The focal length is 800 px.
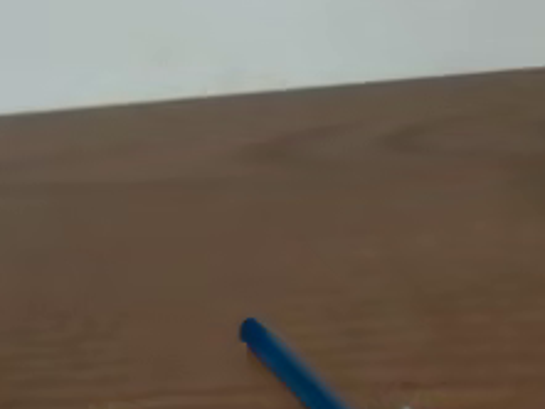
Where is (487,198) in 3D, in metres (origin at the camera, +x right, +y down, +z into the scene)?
(0.125, -0.003, 0.455)

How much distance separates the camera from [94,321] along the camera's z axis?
41.2 centimetres

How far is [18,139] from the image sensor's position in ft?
1.979

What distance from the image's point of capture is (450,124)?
54.0 cm

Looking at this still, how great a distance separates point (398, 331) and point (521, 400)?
7.0 cm

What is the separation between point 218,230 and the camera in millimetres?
468

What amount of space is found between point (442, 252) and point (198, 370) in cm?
13.8

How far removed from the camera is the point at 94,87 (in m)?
0.626

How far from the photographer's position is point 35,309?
16.90 inches

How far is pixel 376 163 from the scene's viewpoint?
0.507 meters

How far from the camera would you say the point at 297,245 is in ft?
1.449

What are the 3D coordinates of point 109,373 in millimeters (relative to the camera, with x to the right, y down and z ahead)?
(-69, 75, 379)

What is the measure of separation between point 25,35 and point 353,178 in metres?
0.265

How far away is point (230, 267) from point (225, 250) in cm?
1.7

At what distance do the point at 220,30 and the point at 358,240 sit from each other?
23.1cm

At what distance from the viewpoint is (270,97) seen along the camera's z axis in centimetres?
61.1

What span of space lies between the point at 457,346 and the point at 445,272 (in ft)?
0.184

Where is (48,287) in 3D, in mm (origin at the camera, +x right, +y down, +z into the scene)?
(-110, 42, 445)
